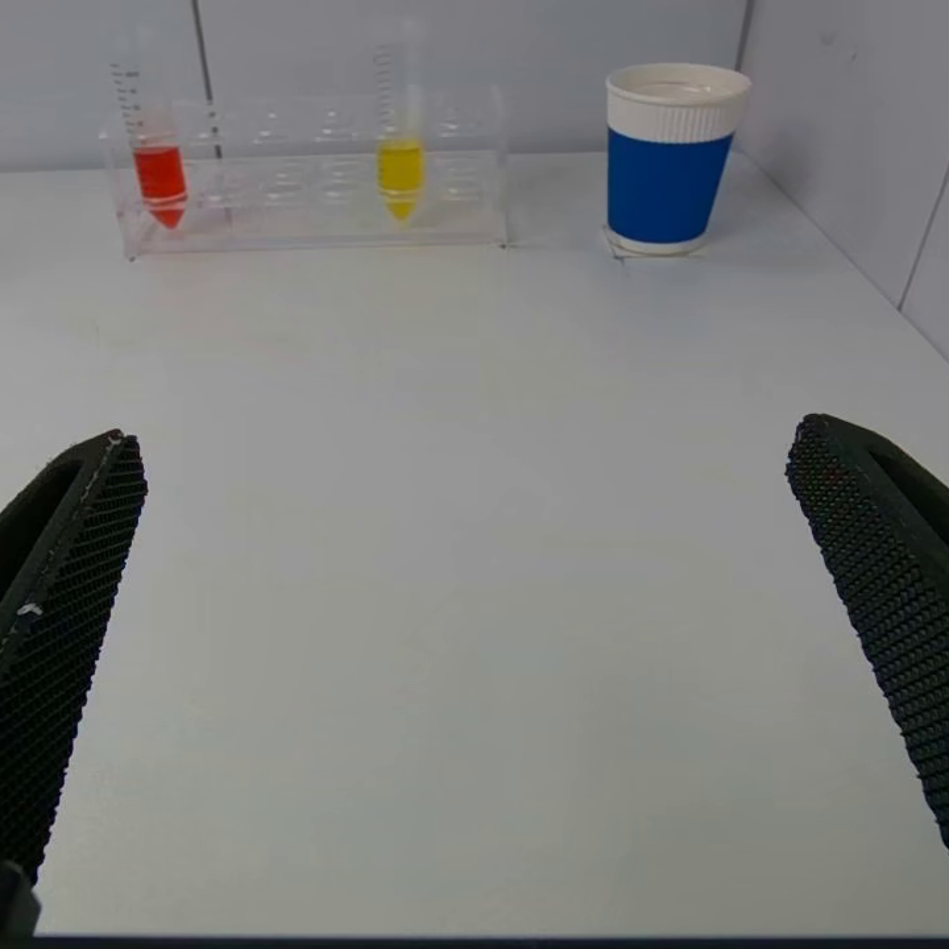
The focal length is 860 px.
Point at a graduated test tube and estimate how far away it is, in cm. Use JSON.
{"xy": [157, 136], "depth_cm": 51.8}
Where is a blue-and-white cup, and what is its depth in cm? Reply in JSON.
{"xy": [672, 100], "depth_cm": 44.6}
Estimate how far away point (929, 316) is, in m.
0.420
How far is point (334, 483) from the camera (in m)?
0.349
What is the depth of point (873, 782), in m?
0.236
